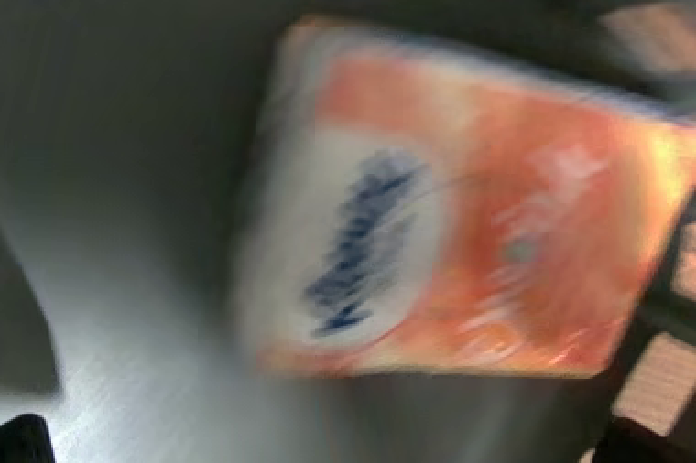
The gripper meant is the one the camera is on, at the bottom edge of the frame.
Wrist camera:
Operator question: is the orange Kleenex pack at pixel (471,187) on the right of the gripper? yes
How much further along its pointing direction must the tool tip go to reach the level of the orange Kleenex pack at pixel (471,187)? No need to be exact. 0.02 m
